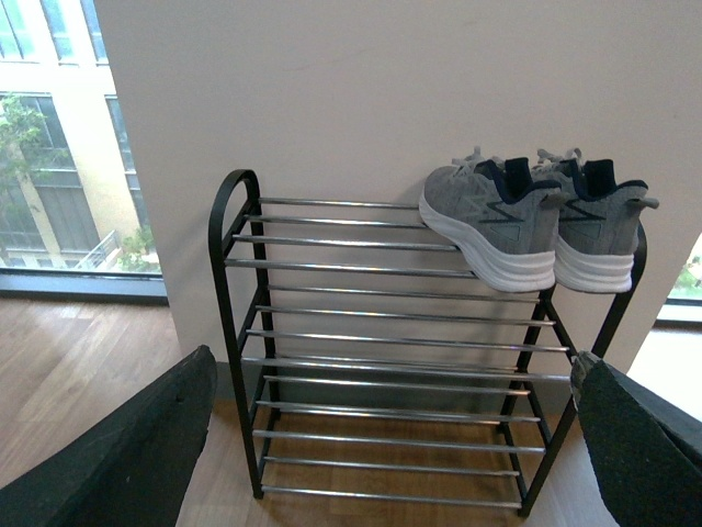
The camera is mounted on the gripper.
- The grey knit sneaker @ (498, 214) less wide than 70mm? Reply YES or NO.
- NO.
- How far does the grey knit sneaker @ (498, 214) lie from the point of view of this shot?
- Roughly 40.4cm.
